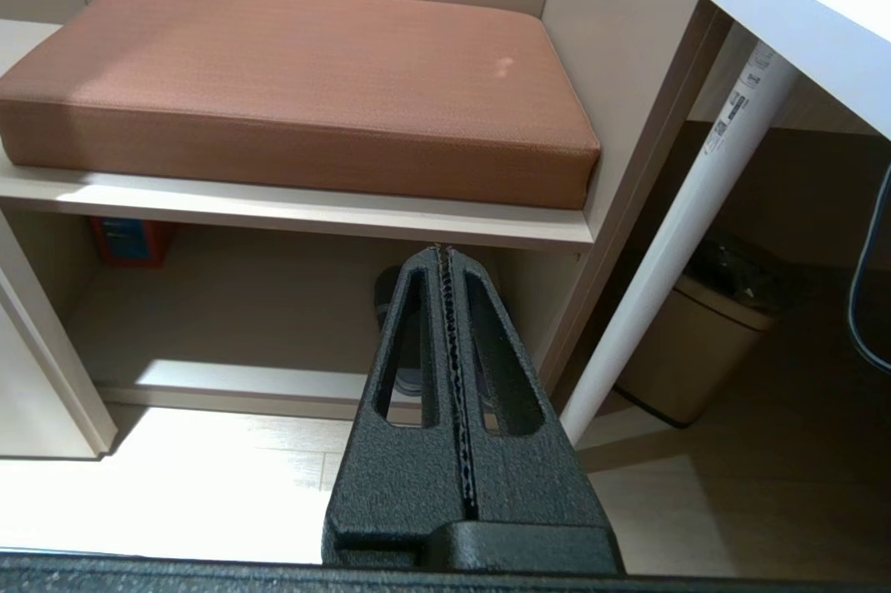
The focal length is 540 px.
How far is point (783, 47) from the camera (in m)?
0.327
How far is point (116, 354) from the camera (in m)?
0.894
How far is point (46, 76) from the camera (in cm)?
60.3
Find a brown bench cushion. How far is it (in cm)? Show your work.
Location: (303, 90)
Edge pixels: (14, 66), (583, 111)
Apparent size = √((583 − 14)² + (111 − 66)²) = 571 px
True size ≈ 66.8 cm
Depth = focal length × true size ÷ apparent size = 540 × 66.8 ÷ 571 = 63.2 cm
